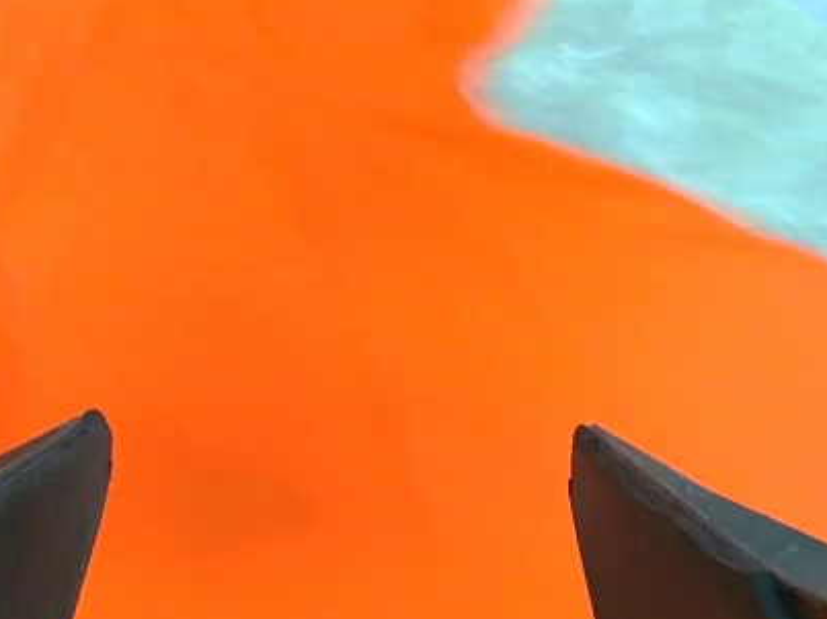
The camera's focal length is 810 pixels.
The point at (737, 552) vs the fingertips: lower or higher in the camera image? lower
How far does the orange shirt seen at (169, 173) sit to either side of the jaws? left by 7.3cm
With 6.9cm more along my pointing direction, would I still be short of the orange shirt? yes
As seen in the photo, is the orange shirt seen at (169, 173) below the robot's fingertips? no
